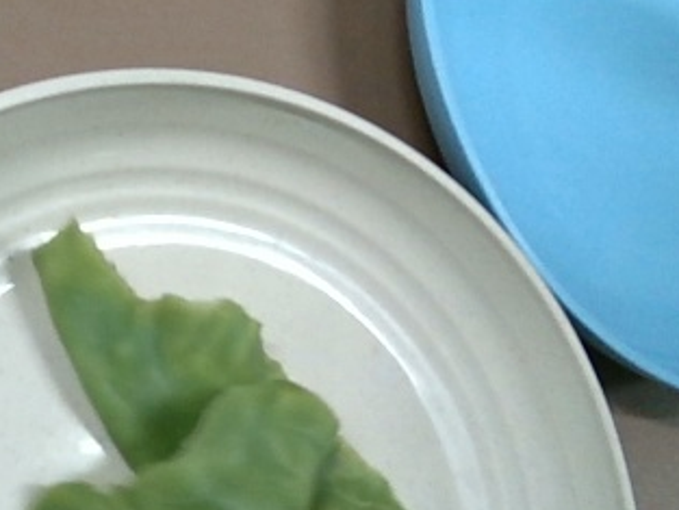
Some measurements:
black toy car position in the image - Not in view.
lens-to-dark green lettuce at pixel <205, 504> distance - 14.8 cm.
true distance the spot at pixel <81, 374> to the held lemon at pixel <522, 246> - Held lemon not visible.
